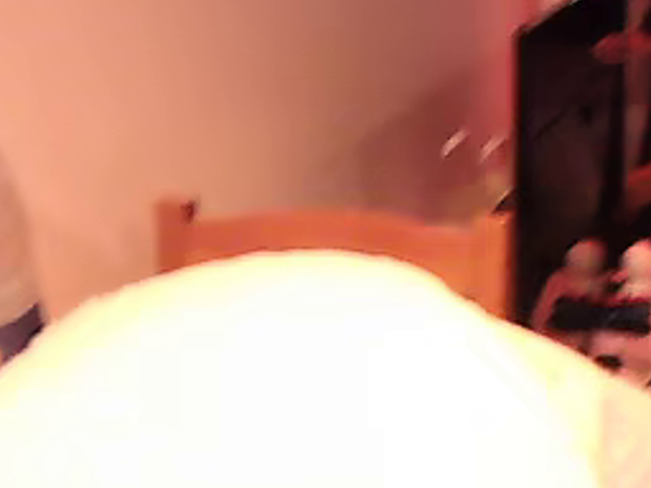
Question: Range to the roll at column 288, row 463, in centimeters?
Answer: 10.0cm

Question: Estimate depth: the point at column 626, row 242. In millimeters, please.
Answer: 2854mm

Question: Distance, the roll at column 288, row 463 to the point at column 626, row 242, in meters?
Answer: 2.857m

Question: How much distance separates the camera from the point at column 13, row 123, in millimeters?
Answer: 1000mm

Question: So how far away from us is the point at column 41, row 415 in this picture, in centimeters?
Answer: 10.4cm

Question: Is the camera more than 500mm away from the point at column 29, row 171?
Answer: yep

